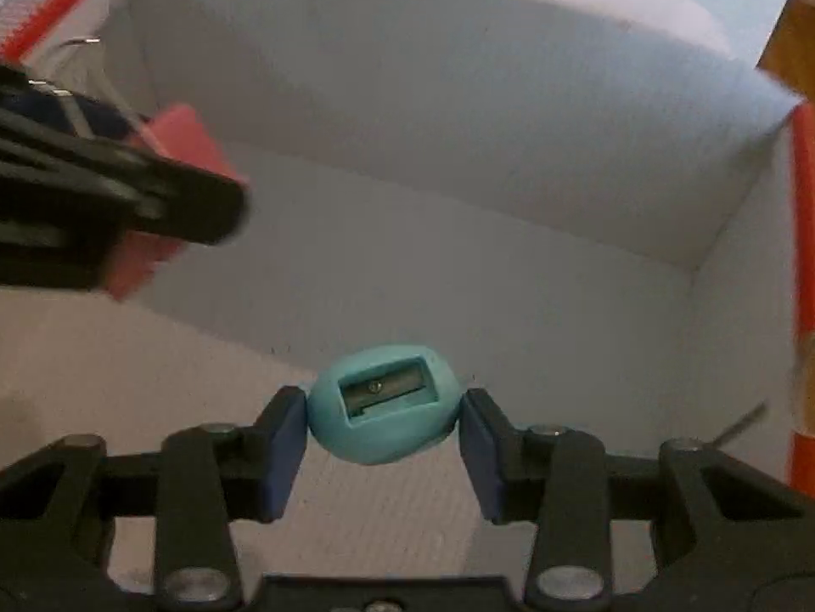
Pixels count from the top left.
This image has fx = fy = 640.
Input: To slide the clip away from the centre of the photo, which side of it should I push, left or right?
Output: right
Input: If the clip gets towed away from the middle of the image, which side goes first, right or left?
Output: left
